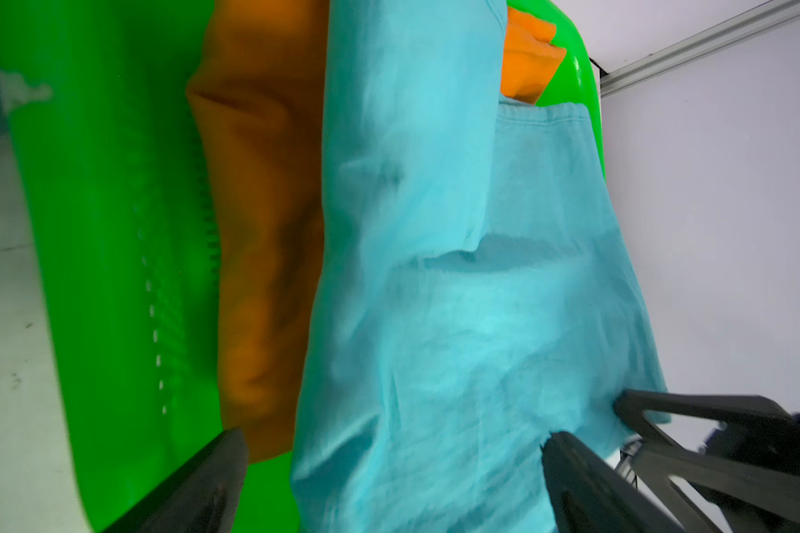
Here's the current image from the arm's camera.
How far left or right should I steer the arm to line up with the green basket at (106, 141)? A rough figure will do.
0.08 m left.
would 0.06 m of forward travel leave the gripper short of the green basket at (106, 141)
No.
Based on the hand-eye camera, up or down to aim at the green basket at (106, 141)?
Up.
